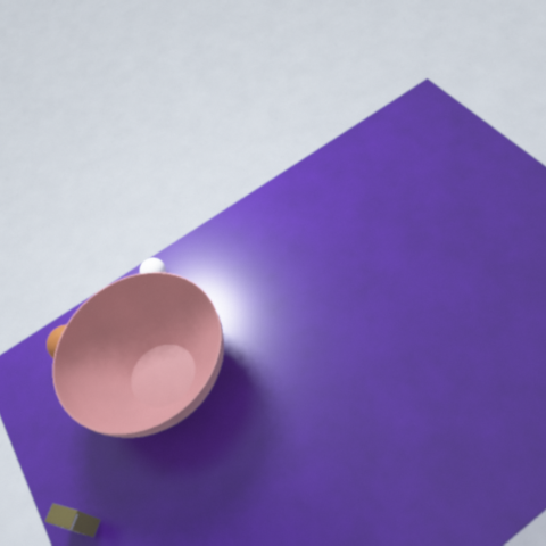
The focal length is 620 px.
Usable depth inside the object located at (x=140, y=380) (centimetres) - 10 cm
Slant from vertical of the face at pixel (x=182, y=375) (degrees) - 90°
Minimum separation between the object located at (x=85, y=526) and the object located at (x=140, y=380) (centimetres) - 9 cm
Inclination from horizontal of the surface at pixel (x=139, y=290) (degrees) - 70°
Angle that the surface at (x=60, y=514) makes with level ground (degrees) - 0°
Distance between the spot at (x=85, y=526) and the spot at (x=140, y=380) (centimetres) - 20 cm
